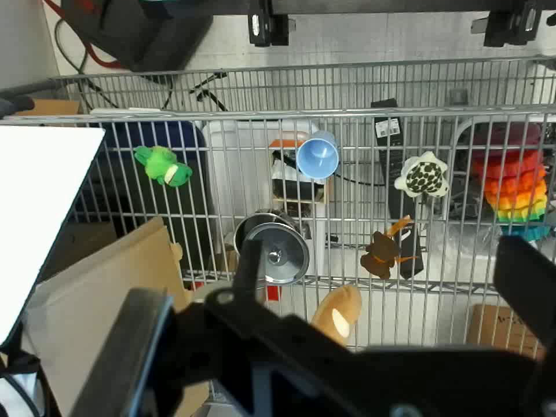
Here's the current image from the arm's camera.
The blue cup near 317,156 is at a depth of 50.0 cm.
From where the picture was taken, the turtle toy near 424,176 is about 51.0 cm away.
In this image, the depth of the loaf near 340,310 is roughly 58.2 cm.
A straight line from the turtle toy near 424,176 to the blue cup near 317,156 would be 13.5 cm long.
Seen from the camera, the green toy near 164,165 lies at a depth of 58.8 cm.
In camera coordinates, the surface at 26,339 has a depth of 52.0 cm.
Between the white board near 17,226 and the pot near 246,227, the distance is 28.5 cm.
The pot near 246,227 is at a depth of 60.8 cm.
